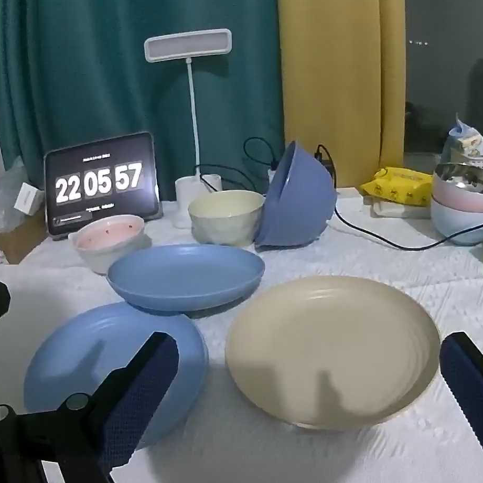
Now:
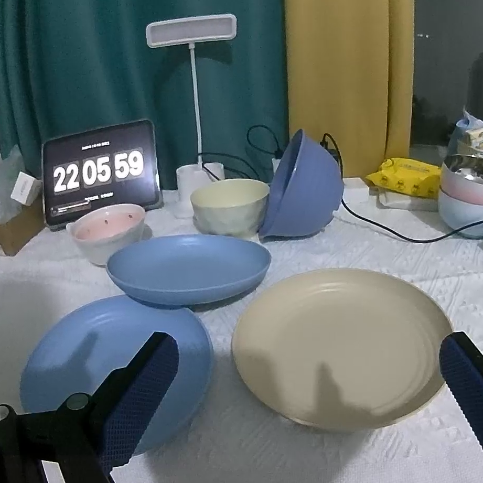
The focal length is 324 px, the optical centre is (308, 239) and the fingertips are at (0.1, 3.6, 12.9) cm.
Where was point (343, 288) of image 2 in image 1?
[336, 294]
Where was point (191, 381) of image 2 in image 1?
[186, 383]
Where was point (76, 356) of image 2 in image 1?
[84, 363]
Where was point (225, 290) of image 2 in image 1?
[220, 296]
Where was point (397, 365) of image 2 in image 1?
[386, 368]
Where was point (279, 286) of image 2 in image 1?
[273, 292]
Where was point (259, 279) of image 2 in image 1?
[254, 286]
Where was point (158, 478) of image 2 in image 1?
[156, 476]
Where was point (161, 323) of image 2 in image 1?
[160, 328]
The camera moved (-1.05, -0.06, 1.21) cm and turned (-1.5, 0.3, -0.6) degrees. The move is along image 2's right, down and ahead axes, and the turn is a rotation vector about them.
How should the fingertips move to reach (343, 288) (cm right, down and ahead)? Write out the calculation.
Same point in image 1: (336, 294)
Lens distortion: too large to triangulate
Depth by eye ≈ 34.2 cm
Right of the camera = (x − centre x) × depth / focal length = (343 − 308) × 34.2 / 324 = 3.7 cm
Down from the camera = (y − centre y) × depth / focal length = (288 − 239) × 34.2 / 324 = 5.2 cm
Offset = (right, down, depth) − fingertips = (3.7, 5.2, 34.2) − (0.1, 3.6, 12.9) = (3.6, 1.6, 21.3) cm
Between the fingers? no
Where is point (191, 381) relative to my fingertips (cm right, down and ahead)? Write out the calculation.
Same point in image 1: (186, 383)
Lens distortion: too large to triangulate
Depth by eye ≈ 23.1 cm
Right of the camera ≈ -9.4 cm
Down from the camera ≈ 11.4 cm
Offset = (right, down, depth) − fingertips = (-9.4, 11.4, 23.1) − (0.1, 3.6, 12.9) = (-9.5, 7.8, 10.2) cm
Between the fingers? no
